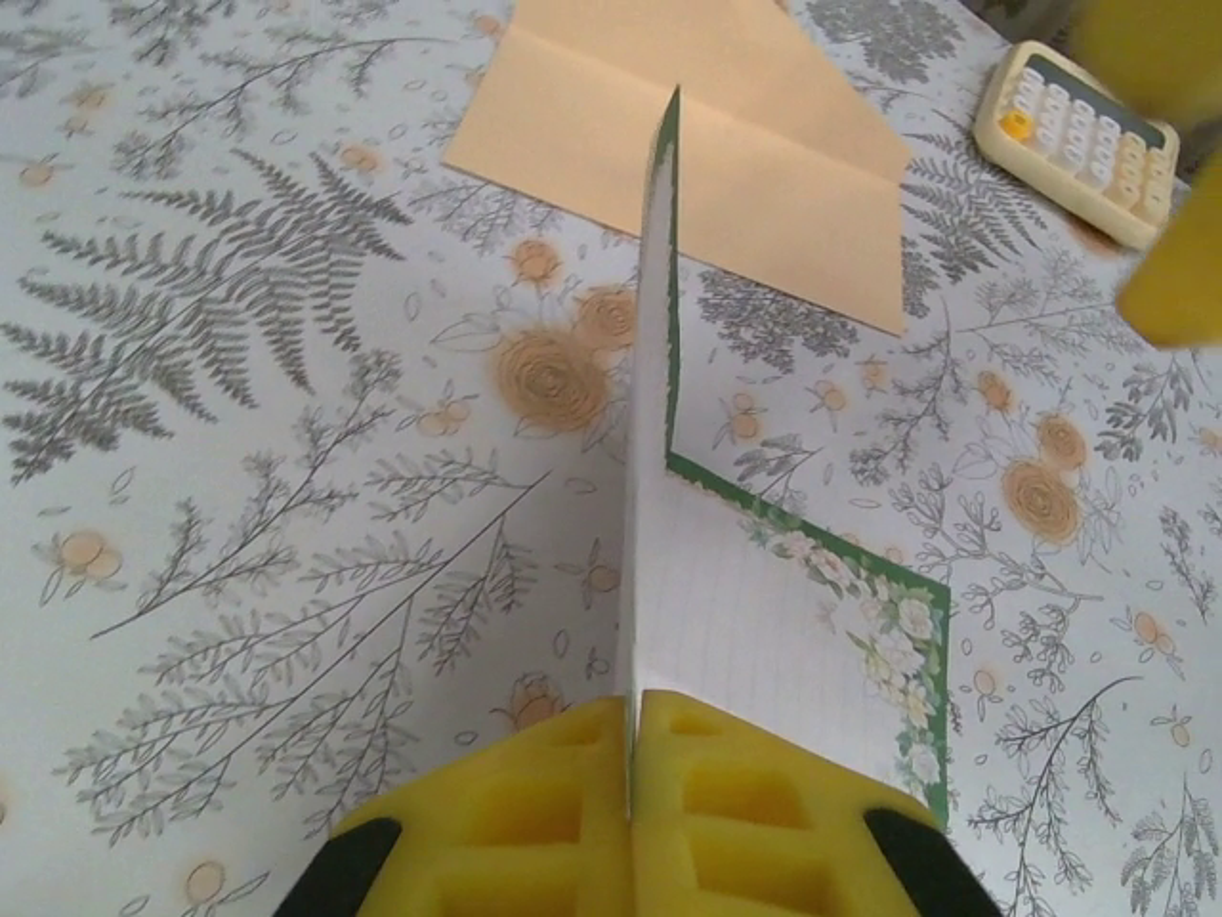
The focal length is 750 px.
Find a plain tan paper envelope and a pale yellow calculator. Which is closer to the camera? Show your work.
Plain tan paper envelope: at (795, 167), depth ≈ 38.2 cm
Pale yellow calculator: at (1051, 125), depth ≈ 43.6 cm
Compare the depths: 38.2 < 43.6
Answer: plain tan paper envelope
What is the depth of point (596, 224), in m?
0.321
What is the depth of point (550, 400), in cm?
27.2
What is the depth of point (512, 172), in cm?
31.9
